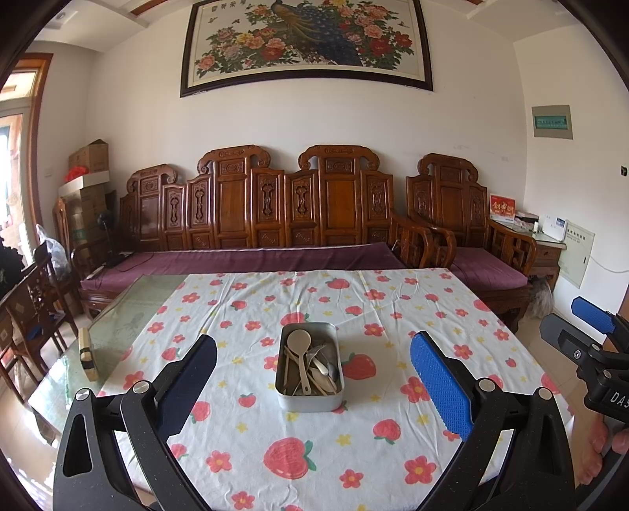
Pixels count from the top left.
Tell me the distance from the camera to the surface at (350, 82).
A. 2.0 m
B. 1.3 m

B

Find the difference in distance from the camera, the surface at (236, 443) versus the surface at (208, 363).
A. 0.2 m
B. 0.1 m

A

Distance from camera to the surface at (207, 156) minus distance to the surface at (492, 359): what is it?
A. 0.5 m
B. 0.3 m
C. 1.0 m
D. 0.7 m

C

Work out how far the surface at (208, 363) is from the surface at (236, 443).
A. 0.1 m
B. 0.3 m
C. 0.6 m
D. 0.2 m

B

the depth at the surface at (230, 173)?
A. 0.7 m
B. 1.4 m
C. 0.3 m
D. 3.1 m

B

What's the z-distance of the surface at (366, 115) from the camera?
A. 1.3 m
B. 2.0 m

A

